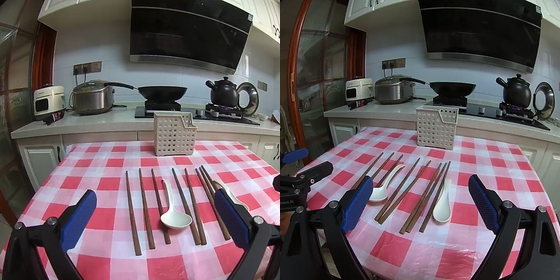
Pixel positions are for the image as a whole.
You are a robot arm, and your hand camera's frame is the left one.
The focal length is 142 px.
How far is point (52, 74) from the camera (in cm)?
88.0
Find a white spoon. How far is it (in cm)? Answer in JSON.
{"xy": [174, 216], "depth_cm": 25.1}
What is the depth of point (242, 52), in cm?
80.5
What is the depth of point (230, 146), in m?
0.622
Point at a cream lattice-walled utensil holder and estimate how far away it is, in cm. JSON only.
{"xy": [173, 137], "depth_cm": 48.3}
